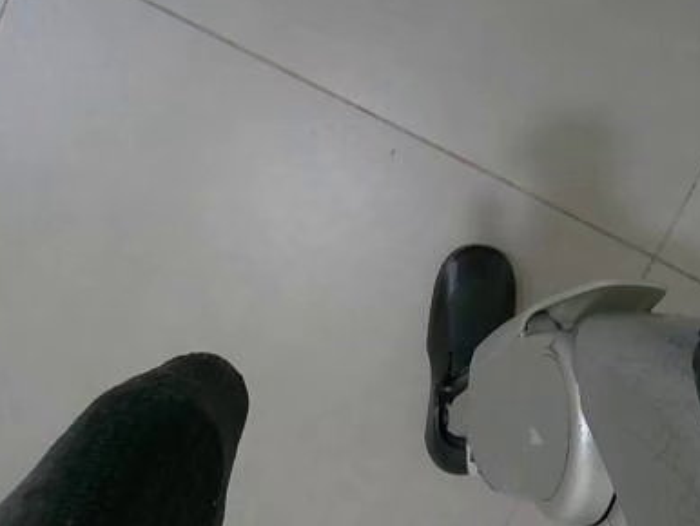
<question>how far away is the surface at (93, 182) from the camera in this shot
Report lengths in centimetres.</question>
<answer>It's about 62.6 centimetres away.</answer>
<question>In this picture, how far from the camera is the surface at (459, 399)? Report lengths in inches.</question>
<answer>Roughly 21.6 inches.</answer>
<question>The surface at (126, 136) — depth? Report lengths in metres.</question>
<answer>0.616 metres from the camera.</answer>
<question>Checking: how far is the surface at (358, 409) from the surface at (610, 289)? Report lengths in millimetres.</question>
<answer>roughly 377 millimetres</answer>
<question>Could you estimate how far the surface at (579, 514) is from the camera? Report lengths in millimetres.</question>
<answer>About 254 millimetres.</answer>
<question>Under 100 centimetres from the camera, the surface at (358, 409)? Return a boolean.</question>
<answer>true</answer>
